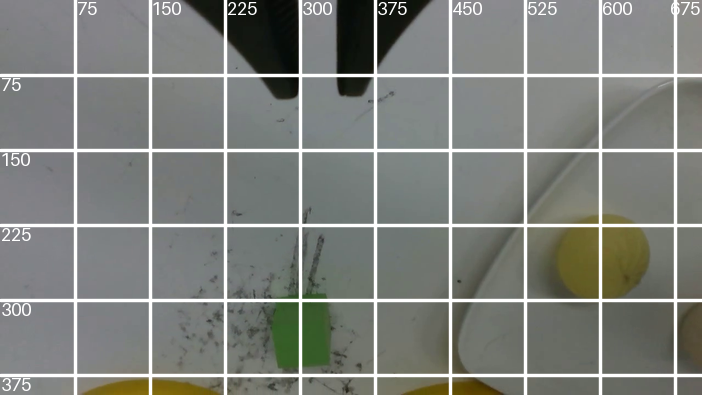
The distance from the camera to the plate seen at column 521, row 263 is 331 mm.
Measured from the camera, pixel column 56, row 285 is 345 mm away.
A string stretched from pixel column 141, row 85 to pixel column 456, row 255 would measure 226 mm.
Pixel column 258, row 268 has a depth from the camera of 339 mm.
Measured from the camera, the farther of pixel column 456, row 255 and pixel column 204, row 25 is pixel column 456, row 255.
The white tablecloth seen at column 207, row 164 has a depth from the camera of 313 mm.
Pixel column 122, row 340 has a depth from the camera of 361 mm.
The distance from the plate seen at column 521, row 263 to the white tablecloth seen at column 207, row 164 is 215 mm.
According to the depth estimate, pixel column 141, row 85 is 297 mm from the camera.
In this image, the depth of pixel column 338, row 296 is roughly 346 mm.
